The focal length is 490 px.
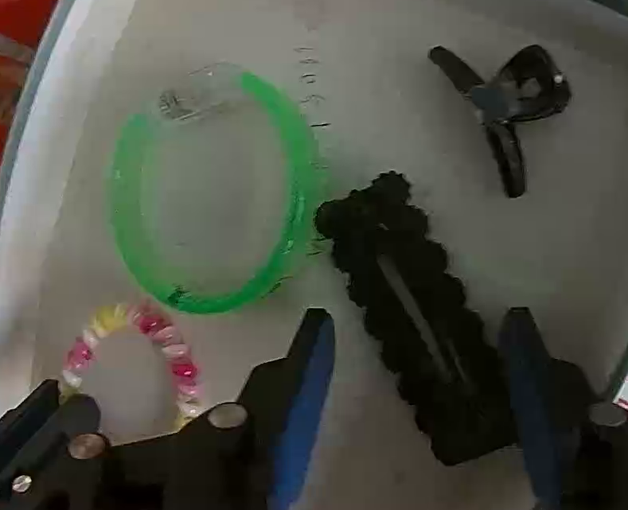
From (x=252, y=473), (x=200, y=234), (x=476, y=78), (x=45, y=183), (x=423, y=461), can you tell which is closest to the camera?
(x=252, y=473)

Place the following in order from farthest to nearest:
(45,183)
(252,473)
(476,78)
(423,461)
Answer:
(45,183)
(423,461)
(476,78)
(252,473)

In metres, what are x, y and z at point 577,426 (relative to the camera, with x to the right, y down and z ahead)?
(0.041, 0.030, 0.069)

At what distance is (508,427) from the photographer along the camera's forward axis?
0.116m

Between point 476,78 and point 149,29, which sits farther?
point 149,29

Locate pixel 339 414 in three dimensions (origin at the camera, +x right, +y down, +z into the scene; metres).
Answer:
(0.006, 0.048, 0.142)

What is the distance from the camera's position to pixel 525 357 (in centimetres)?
8.8

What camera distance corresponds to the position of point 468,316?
0.399 feet

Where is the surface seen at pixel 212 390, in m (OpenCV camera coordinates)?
(-0.035, 0.045, 0.159)

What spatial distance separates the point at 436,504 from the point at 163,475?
0.091 metres

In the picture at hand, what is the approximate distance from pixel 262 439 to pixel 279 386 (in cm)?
1.4

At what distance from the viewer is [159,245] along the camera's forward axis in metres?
0.162

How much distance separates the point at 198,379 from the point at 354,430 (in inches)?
2.18

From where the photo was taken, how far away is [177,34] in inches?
6.42

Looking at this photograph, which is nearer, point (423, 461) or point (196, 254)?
point (423, 461)

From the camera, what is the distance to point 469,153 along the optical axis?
12.1 centimetres

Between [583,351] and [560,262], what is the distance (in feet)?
0.080

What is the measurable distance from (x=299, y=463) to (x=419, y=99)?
96 millimetres

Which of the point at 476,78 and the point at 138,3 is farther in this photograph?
the point at 138,3

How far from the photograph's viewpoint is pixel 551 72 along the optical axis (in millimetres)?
93

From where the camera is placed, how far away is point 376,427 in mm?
137

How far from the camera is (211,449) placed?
7.4 centimetres

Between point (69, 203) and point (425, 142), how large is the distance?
15.2 centimetres
